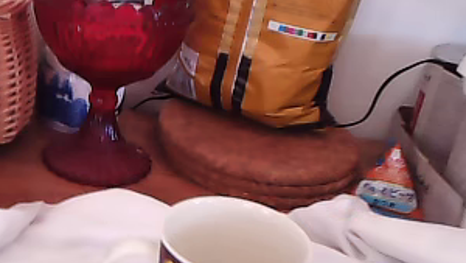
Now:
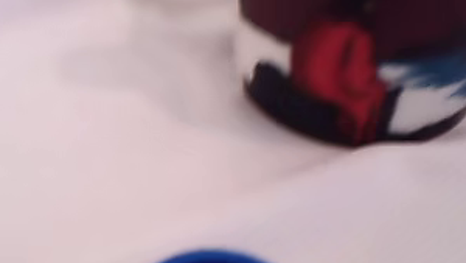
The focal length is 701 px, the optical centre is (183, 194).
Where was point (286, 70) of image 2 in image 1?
out of view
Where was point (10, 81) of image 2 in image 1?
out of view
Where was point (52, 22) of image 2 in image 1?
out of view
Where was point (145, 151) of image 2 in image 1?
out of view
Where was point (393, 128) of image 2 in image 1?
out of view
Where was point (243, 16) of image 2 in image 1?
out of view
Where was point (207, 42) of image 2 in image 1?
out of view
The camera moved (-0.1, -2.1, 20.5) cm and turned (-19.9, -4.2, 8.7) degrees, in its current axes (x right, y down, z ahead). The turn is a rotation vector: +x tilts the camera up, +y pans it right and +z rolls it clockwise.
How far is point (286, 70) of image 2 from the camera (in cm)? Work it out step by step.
In image 1: out of view, so can't triangulate
Estimated depth ~ 17.5 cm
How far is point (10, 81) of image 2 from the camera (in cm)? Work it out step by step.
In image 1: out of view, so can't triangulate
Estimated depth ~ 19.8 cm
